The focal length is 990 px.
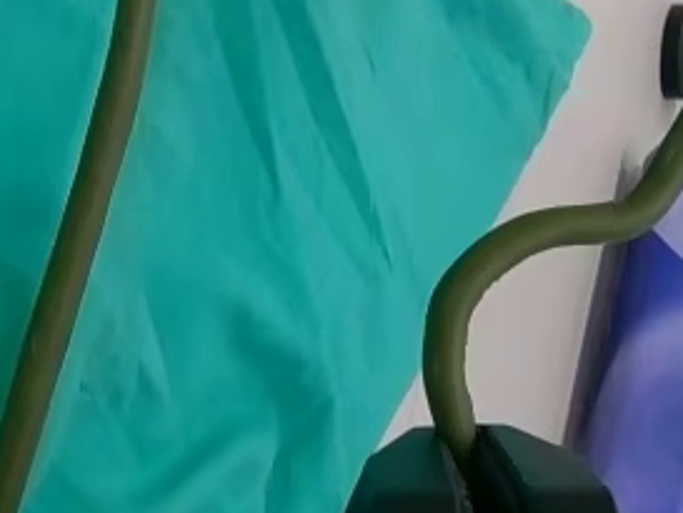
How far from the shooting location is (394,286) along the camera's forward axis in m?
0.296

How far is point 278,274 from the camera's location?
0.240m

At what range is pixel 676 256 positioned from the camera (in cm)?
55.3

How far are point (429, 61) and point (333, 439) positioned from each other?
0.394 feet

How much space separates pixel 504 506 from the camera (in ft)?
0.257

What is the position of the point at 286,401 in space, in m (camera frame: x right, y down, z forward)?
(-0.014, 0.037, 0.249)

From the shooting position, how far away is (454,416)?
0.092 metres

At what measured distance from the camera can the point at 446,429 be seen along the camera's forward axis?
0.092 metres

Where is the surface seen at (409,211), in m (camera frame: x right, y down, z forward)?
(0.021, -0.013, 0.304)

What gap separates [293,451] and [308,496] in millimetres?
15

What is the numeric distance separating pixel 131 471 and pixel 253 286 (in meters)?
0.052

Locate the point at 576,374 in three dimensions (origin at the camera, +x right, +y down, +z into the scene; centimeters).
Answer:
(13.4, 6.7, 55.7)

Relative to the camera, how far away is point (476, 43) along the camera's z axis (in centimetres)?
33.6

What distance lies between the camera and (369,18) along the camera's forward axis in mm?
274

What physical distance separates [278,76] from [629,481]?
36.4cm

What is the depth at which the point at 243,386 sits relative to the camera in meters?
0.235

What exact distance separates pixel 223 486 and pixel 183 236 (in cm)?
6.1
